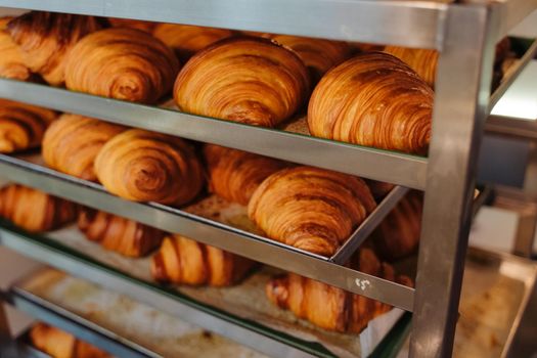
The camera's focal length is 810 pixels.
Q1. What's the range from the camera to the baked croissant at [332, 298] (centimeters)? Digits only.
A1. 77.7

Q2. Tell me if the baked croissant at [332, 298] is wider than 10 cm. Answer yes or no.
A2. no

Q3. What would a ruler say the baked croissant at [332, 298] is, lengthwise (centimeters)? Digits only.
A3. 13.5

